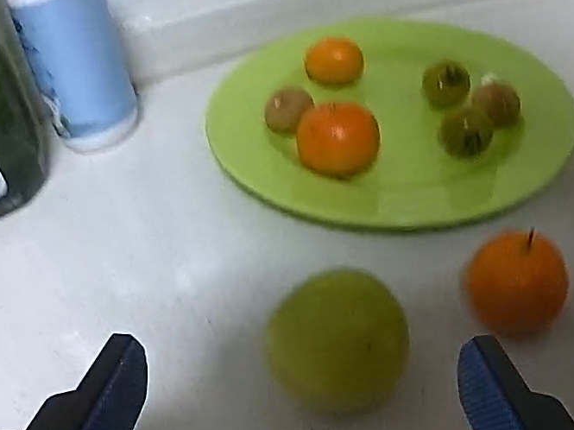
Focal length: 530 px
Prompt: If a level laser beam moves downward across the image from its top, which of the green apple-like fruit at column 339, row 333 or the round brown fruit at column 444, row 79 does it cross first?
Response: The round brown fruit.

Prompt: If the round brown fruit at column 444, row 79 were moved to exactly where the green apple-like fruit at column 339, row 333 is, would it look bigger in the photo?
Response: Yes.

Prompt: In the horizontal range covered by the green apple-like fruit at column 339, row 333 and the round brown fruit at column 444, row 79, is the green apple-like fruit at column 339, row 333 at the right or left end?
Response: Left.

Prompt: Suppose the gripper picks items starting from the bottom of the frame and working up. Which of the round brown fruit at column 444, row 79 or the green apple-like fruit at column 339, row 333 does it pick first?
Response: The green apple-like fruit.

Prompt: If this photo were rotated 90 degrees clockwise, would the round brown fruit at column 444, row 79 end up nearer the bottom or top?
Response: Bottom.

